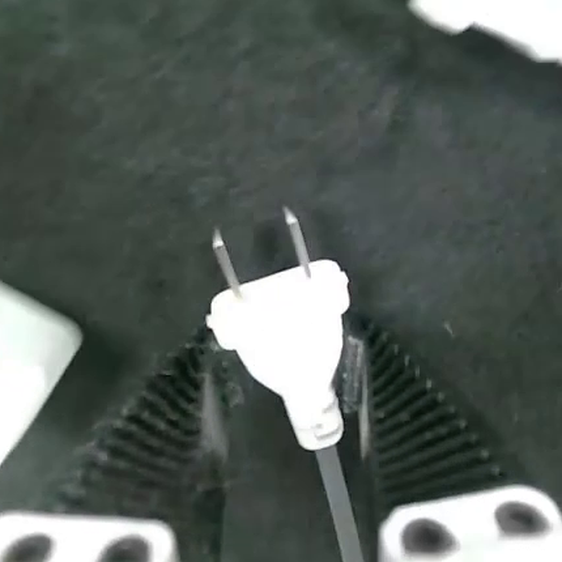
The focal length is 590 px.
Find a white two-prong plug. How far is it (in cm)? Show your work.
Position in the image: (280, 319)
Opposite edges: (208, 326), (341, 331)
Span in pixels = √((341 - 208)² + (331 - 326)²) = 133 px
True span ≈ 2.6 cm
Distance from the camera = focal length × true span / span in pixels = 590 × 2.6 / 133 = 11.5 cm
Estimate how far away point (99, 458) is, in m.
0.09
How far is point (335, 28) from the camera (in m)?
0.10
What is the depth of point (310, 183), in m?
0.11
